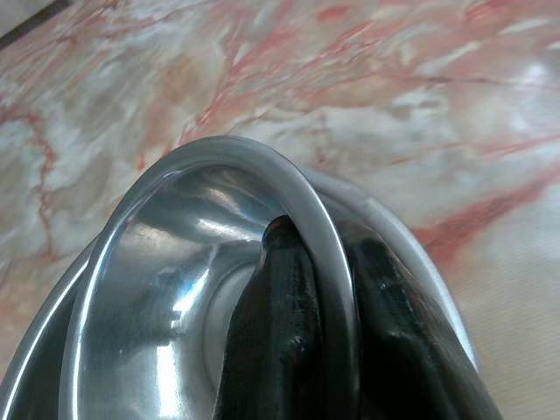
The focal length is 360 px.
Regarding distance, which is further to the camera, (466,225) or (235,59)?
(235,59)

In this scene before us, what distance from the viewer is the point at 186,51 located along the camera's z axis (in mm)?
355

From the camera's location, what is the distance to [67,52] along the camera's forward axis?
51.9cm

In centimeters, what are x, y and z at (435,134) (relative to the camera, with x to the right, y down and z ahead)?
(8.0, -3.8, 18.0)

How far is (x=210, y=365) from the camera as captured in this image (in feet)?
0.432

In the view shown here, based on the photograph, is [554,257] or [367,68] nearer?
[554,257]

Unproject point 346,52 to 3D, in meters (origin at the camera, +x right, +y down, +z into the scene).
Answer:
(0.048, -0.110, 0.248)

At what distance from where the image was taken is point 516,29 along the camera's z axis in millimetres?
198

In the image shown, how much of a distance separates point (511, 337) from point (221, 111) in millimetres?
227

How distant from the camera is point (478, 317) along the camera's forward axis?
127mm

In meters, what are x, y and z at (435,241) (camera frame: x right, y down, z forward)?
(0.066, 0.014, 0.148)

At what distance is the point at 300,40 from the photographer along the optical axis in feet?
0.922

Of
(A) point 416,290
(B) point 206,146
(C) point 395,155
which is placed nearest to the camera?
(A) point 416,290

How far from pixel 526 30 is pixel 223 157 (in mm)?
200

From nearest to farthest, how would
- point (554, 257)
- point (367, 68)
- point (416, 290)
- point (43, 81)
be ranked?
point (416, 290) → point (554, 257) → point (367, 68) → point (43, 81)

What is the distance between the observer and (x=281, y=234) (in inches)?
3.00

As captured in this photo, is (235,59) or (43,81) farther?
(43,81)

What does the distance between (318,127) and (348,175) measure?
0.047 metres

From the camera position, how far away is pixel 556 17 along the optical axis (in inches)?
7.53

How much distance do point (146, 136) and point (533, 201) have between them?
269 mm

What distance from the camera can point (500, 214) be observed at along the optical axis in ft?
0.475

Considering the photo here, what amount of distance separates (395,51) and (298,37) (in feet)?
0.293

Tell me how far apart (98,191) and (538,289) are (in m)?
0.283
